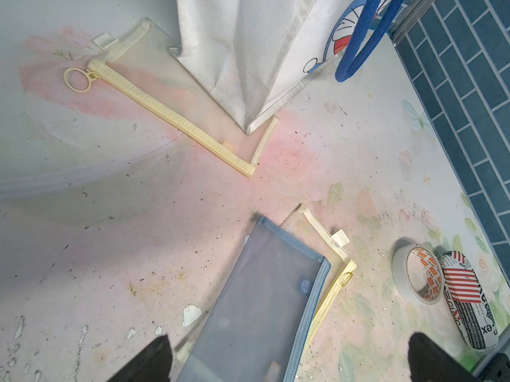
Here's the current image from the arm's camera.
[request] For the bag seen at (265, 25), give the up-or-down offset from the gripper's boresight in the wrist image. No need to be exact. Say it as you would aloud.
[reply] One hundred twenty-nine millimetres up
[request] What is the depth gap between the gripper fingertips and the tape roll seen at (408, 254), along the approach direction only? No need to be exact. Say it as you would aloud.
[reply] Two hundred fifty-four millimetres
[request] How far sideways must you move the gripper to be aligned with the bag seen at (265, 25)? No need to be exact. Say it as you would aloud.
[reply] Twenty-six millimetres to the left
